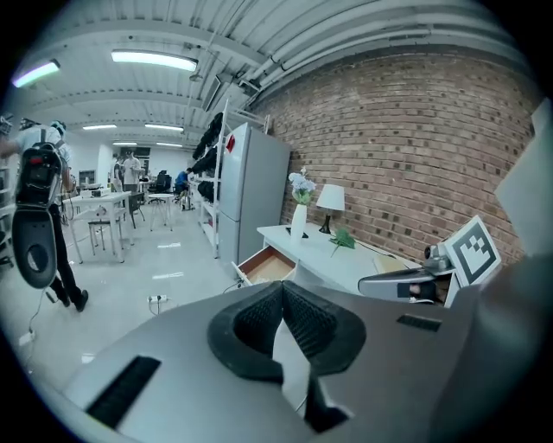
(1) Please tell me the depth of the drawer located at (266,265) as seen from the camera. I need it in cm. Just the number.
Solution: 88.9
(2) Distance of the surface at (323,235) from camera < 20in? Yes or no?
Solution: no
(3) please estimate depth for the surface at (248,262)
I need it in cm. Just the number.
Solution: 83.3
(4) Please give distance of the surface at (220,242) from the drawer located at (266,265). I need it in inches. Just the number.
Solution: 33.2
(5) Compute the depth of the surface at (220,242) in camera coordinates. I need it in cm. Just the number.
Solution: 147.5
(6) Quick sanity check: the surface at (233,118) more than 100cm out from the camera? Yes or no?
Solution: yes
